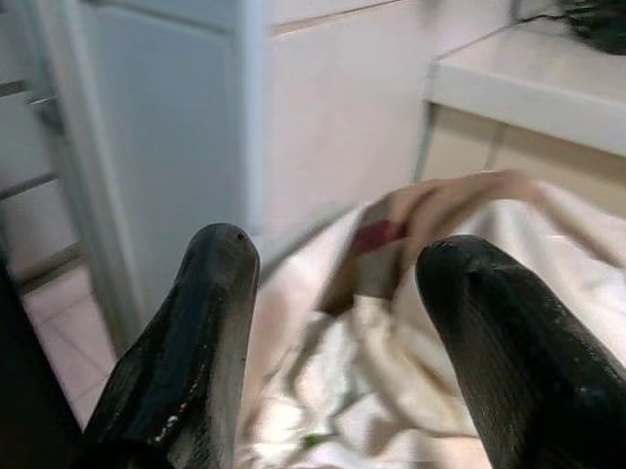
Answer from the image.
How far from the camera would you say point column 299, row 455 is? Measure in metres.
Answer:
0.202
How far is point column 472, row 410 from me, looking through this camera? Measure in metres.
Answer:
0.084
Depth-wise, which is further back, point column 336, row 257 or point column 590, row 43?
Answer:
point column 590, row 43
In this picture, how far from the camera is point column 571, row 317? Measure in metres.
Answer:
0.069
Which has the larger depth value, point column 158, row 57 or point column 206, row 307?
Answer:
point column 158, row 57
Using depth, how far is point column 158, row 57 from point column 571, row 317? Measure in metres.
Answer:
0.218
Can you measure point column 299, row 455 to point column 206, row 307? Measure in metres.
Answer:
0.160
